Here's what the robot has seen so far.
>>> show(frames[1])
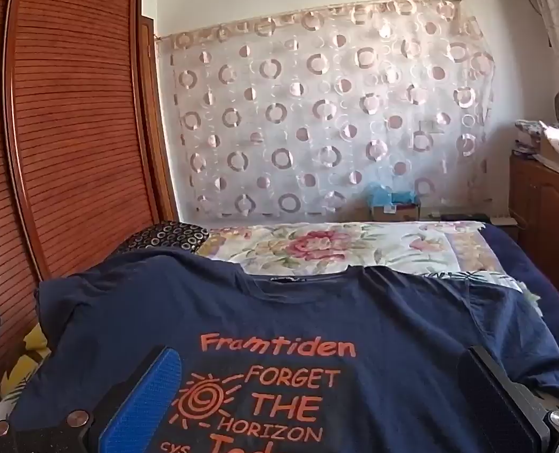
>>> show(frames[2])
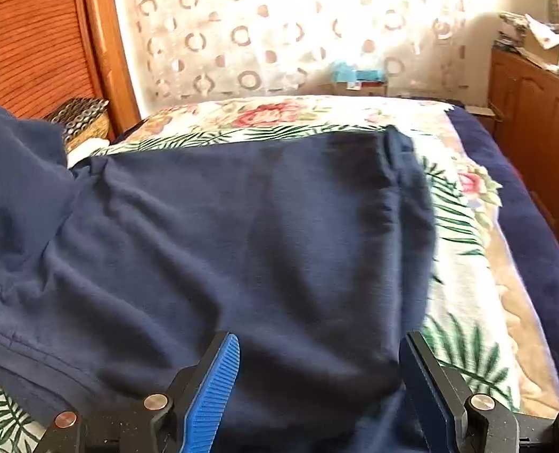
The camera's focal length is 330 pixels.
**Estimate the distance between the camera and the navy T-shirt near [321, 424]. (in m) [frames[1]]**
0.241

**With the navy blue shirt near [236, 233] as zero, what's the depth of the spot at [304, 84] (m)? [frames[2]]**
1.721

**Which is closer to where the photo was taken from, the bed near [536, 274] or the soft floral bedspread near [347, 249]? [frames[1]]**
bed

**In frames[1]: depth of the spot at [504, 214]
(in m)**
1.880

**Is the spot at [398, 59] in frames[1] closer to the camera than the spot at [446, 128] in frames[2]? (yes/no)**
No.

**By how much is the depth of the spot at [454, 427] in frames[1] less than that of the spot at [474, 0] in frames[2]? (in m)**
1.151

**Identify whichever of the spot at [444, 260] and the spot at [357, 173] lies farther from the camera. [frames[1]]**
spot at [357, 173]

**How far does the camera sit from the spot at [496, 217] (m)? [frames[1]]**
1.894

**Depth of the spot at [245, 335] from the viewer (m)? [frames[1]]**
0.386

